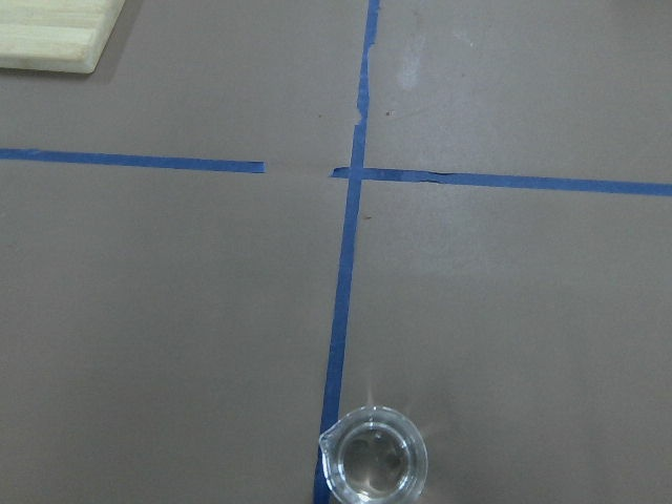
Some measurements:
Operator: Is the surface at [491, 86] more in the foreground than the surface at [593, 380]?
A) Yes
B) No
Robot: B
Operator: How far does the camera sit from the surface at [275, 352]?
A) 189 millimeters
B) 318 millimeters
C) 535 millimeters
D) 898 millimeters
Robot: B
Operator: What's the straight distance from the surface at [138, 437] over to the surface at [593, 380]?
A) 285 millimeters
B) 176 millimeters
C) 462 millimeters
Robot: A
